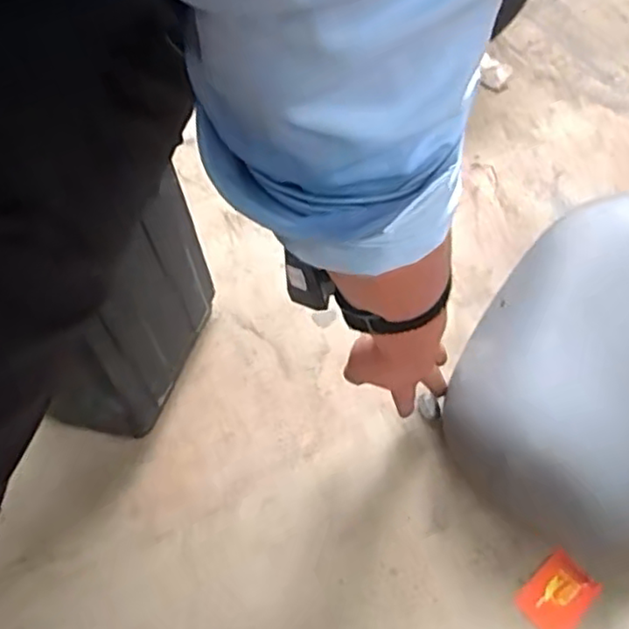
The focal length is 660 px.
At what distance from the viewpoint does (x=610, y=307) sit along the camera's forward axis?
24.46 inches

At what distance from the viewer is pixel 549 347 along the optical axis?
0.631m

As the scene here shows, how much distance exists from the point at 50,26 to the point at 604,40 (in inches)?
39.92

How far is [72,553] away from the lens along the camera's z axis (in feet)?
2.077

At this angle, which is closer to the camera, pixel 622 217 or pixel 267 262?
pixel 622 217

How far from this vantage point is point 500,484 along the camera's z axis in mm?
633

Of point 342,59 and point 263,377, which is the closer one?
point 342,59

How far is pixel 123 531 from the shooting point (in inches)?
25.69

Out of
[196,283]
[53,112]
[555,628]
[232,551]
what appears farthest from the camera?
[196,283]

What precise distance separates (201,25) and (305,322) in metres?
0.556

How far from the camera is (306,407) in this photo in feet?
2.338

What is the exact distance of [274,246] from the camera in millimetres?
828

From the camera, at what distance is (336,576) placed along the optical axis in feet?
2.030

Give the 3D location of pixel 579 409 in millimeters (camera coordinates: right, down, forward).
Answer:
(247, 89, 609)

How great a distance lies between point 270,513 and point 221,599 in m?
0.087

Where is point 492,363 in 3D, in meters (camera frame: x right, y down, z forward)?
(0.178, 0.049, 0.656)

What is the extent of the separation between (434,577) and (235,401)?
27.1 centimetres

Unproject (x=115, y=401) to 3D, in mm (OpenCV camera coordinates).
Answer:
(-180, 79, 617)

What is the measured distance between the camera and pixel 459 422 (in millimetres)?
663

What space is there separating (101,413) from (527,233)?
534 mm

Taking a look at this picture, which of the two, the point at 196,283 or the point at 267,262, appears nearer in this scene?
the point at 196,283

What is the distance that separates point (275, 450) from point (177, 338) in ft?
0.505

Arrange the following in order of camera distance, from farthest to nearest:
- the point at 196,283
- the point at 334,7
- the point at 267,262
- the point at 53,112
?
the point at 267,262, the point at 196,283, the point at 53,112, the point at 334,7
